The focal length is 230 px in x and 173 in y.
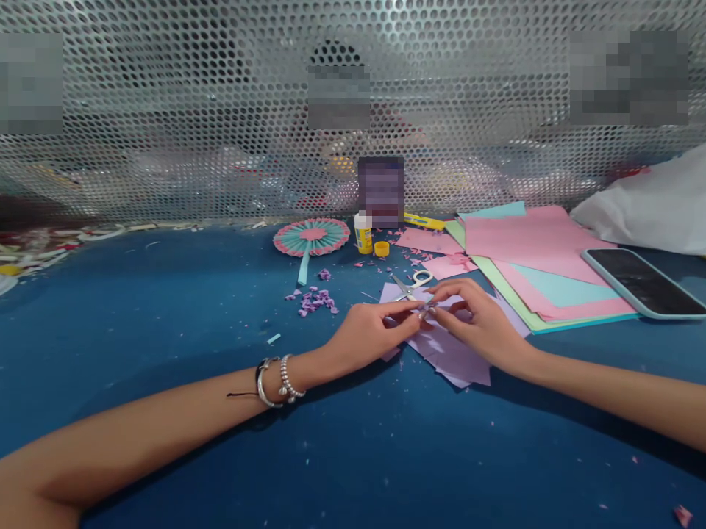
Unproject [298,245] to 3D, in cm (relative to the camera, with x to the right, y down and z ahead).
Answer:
(-9.6, -4.6, 42.9)

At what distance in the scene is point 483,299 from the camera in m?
0.216

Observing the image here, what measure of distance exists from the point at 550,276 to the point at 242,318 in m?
0.447

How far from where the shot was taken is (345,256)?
0.409 meters

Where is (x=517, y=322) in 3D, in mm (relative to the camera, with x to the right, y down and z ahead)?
(206, 97, 267)

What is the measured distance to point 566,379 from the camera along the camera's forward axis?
0.585ft

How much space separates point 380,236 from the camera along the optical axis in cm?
44.6

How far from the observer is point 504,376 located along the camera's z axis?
0.219 m

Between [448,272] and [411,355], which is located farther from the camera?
[448,272]

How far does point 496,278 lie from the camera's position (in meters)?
0.325

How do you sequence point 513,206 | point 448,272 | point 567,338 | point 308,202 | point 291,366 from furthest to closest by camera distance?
point 308,202 → point 513,206 → point 448,272 → point 567,338 → point 291,366

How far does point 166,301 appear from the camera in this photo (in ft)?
1.215

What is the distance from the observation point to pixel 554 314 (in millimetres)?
265

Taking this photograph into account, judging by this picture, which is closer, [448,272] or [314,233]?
[448,272]

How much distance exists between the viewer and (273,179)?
640mm

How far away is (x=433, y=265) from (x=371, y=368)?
0.219 meters

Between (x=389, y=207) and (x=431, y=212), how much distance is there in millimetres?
116

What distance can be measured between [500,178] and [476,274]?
1.453ft

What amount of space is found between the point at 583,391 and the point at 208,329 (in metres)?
0.408

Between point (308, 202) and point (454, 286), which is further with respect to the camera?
point (308, 202)

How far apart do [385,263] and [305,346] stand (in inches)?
7.84

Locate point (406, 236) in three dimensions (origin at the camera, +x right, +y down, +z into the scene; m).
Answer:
(0.105, -0.072, 0.436)

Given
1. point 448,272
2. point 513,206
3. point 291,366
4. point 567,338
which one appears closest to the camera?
point 291,366
